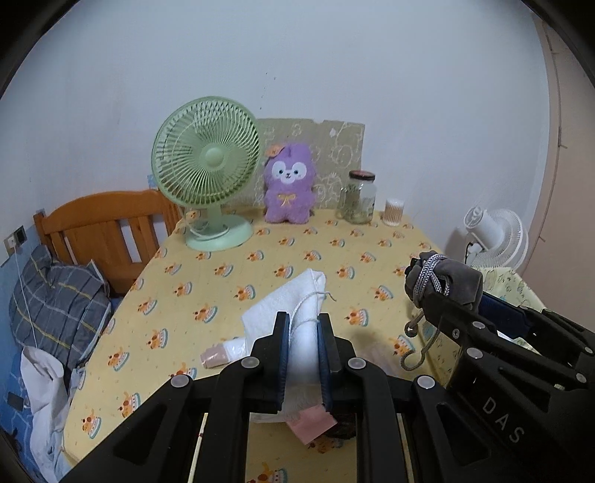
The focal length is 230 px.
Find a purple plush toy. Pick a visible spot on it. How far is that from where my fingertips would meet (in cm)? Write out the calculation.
Where the fingertips would meet: at (299, 319), depth ~ 13.1 cm
Purple plush toy: at (290, 171), depth ~ 56.4 cm
Forward = object depth - fingertip depth = 56.4 - 13.1 = 43.3 cm
Right of the fingertips ~ -2.5 cm
Down from the fingertips ~ -26.3 cm
Straight-line distance = sqrt(forward**2 + right**2 + down**2) = sqrt(43.3**2 + (-2.5)**2 + (-26.3)**2) = 50.7 cm
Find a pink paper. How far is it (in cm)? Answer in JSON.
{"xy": [315, 420], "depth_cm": 17.9}
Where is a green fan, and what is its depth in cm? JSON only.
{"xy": [207, 146], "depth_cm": 33.5}
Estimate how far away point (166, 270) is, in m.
0.42
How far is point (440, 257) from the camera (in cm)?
13.2
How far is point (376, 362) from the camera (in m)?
0.27
